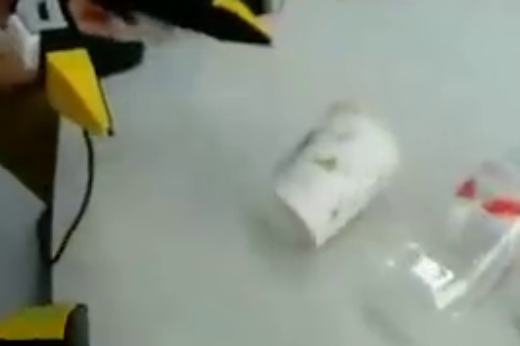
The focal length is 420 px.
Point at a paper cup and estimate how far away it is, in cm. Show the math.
Pixel: (345, 158)
Edges: (300, 142), (368, 203)
Span in pixels = √((368 - 300)² + (203 - 142)²) = 91 px
Physical span ≈ 5.9 cm
Depth = focal length × physical span / span in pixels = 420 × 5.9 / 91 = 27.2 cm
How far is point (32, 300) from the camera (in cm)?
22.7
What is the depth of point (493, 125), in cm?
37.4
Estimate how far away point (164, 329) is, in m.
0.218
